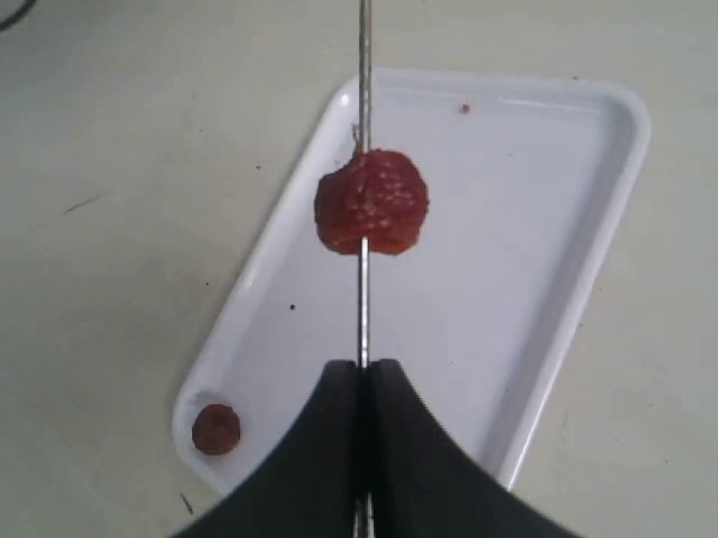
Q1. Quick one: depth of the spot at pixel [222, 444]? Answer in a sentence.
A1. The spot at pixel [222, 444] sits about 29.7 cm away.

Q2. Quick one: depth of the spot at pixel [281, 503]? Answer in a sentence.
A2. The spot at pixel [281, 503] sits about 6.8 cm away.

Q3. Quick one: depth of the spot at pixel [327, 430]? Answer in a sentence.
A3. The spot at pixel [327, 430] sits about 8.7 cm away.

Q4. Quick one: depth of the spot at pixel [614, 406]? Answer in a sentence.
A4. The spot at pixel [614, 406] sits about 22.2 cm away.

